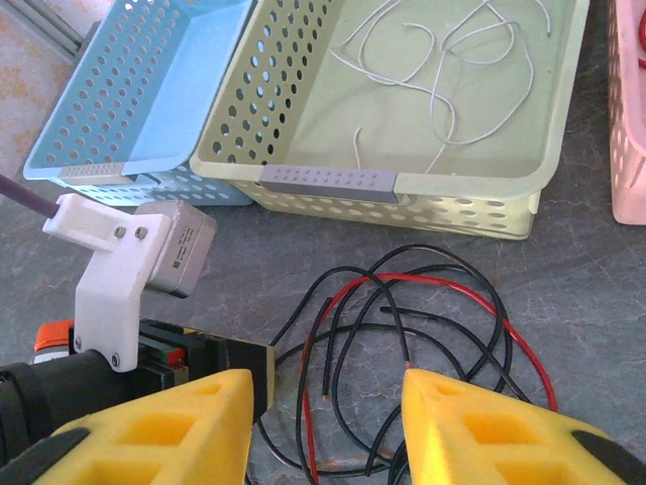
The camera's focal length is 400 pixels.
**Question:** Compute the depth of the spot at (x=336, y=116) in camera coordinates. Give it in m.
**Answer:** 0.324

**Question:** Compute the depth of the spot at (x=49, y=255) in camera coordinates. Give it in m.
**Answer:** 0.430

**Question:** Compute the depth of the spot at (x=622, y=331) in camera coordinates. Give it in m.
**Answer:** 0.193

**Question:** Compute the depth of the spot at (x=525, y=217) in camera coordinates. Give it in m.
**Answer:** 0.196

**Question:** Compute the depth of the spot at (x=5, y=225) in camera coordinates. Give it in m.
**Answer:** 0.497

**Question:** Compute the depth of the spot at (x=401, y=42) in camera coordinates. Give it in m.
**Answer:** 0.325

**Question:** need distance the spot at (x=5, y=225) to the spot at (x=362, y=218)
Give it in m.
**Answer:** 0.490

**Question:** What depth does the camera see the spot at (x=362, y=218) at in m?
**Answer:** 0.268

